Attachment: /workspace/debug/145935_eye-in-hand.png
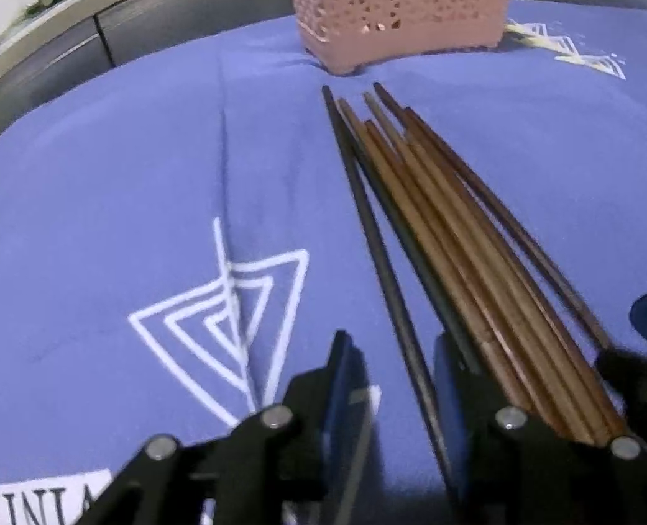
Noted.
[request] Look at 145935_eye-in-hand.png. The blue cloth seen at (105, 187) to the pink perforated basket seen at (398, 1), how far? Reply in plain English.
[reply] My estimate is 22.3 cm.
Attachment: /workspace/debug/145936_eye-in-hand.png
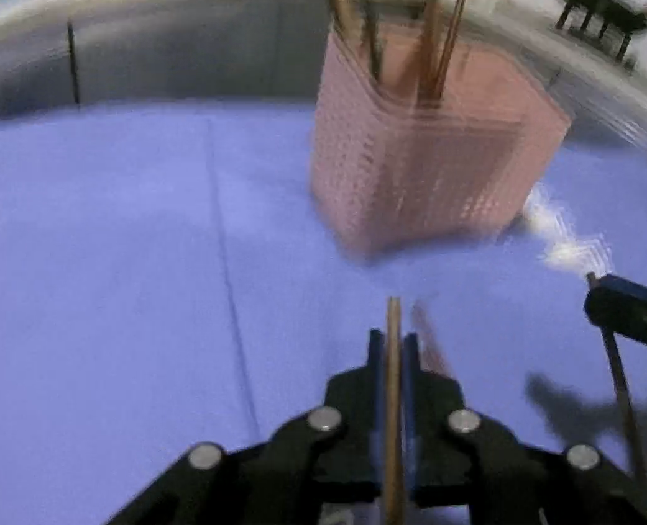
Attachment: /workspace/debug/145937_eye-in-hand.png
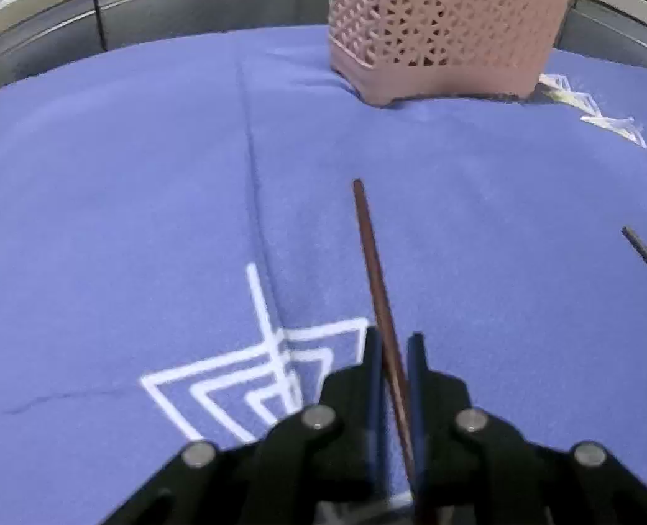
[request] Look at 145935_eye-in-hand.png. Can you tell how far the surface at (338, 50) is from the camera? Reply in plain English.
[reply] Its depth is about 23.0 cm.
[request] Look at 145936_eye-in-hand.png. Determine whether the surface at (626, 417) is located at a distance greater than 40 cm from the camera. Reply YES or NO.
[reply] NO
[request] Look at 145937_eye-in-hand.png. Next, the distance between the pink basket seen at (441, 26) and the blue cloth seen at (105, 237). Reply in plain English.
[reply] The distance is about 21.7 cm.
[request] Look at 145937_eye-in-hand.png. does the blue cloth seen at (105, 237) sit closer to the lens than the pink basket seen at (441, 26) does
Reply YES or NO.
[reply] YES
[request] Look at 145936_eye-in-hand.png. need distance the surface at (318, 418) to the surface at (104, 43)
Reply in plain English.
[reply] Roughly 61.2 cm in a straight line.
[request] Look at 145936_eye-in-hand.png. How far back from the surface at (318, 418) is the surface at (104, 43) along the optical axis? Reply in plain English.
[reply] Something like 35.9 cm.
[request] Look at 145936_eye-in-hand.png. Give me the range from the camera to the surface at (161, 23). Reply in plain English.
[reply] About 47.7 cm from the camera.
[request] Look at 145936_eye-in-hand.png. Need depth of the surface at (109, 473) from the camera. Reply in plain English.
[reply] Close to 13.9 cm.
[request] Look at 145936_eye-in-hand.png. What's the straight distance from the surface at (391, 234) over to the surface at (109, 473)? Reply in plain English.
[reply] Somewhere around 21.1 cm.
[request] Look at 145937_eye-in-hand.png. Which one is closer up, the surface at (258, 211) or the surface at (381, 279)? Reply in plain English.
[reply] That would be the surface at (381, 279).
